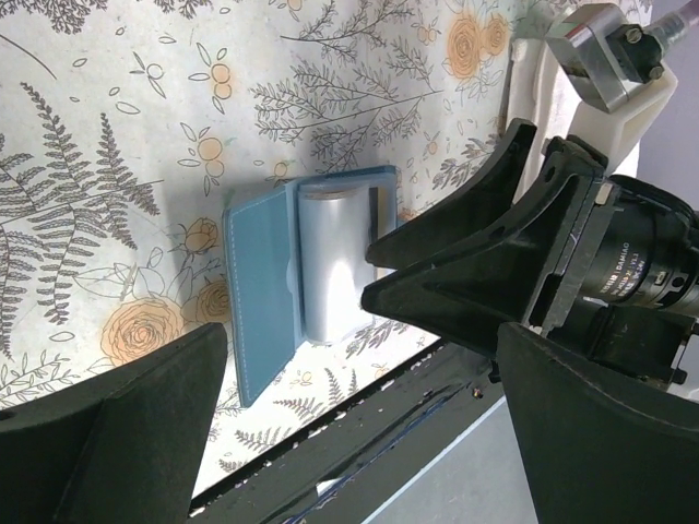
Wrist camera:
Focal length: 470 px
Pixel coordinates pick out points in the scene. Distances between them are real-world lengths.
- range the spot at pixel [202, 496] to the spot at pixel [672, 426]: 28.7 centimeters.
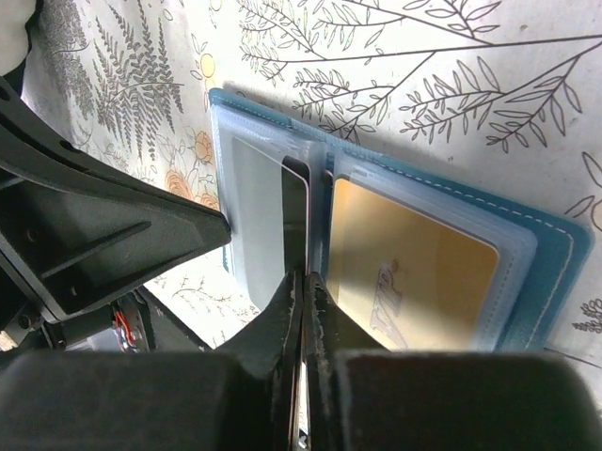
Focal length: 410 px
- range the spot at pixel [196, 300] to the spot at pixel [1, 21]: 26.7 centimeters.
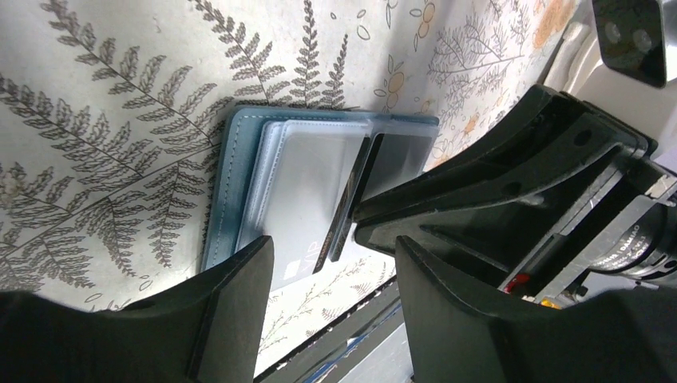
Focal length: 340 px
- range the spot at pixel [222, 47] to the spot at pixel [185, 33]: 1.2 centimeters.
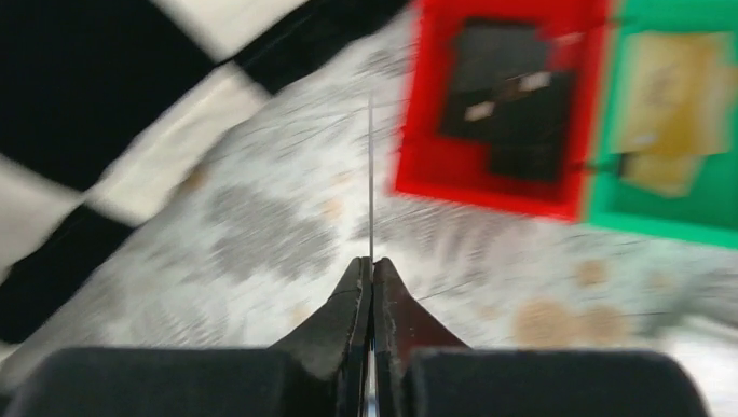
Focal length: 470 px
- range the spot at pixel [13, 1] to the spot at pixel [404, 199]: 28.3 centimeters.
